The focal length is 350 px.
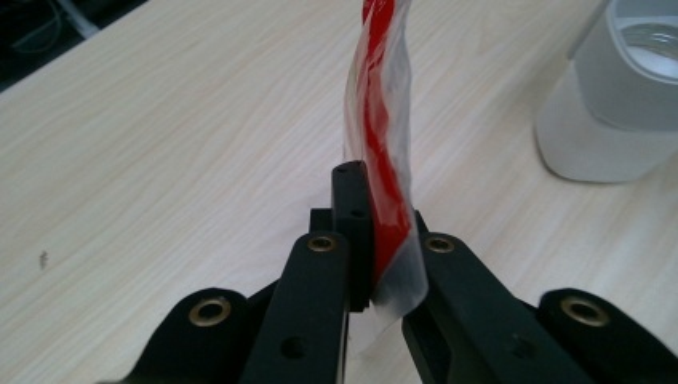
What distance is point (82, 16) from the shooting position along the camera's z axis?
1.318m

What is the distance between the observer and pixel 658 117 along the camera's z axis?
0.187 metres

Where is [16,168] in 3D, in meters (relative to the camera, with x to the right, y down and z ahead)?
(-0.291, -0.021, 0.311)

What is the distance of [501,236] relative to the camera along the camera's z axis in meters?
0.244

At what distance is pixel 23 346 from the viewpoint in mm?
238

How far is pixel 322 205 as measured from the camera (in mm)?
268

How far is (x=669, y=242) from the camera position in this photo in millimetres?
232

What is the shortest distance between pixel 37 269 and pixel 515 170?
1.230 feet

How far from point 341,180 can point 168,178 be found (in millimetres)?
234

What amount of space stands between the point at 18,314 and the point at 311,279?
0.299m

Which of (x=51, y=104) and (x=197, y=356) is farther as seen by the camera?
(x=51, y=104)

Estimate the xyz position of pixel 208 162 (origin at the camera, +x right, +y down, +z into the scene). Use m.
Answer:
(-0.111, -0.026, 0.296)

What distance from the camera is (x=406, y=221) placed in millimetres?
74

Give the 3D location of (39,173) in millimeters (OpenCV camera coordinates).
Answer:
(-267, -17, 306)

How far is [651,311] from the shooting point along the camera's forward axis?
0.214 meters

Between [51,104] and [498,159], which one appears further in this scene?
[51,104]

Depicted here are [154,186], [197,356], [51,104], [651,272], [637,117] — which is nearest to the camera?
[197,356]

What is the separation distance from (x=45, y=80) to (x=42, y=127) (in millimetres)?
67

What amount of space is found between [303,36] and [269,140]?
0.132m

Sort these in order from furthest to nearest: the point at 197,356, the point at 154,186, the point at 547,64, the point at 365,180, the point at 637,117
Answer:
the point at 547,64 > the point at 154,186 > the point at 637,117 > the point at 365,180 > the point at 197,356

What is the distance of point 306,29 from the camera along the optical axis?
36.3cm

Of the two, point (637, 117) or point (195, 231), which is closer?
point (637, 117)

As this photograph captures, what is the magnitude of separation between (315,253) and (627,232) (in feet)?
0.857
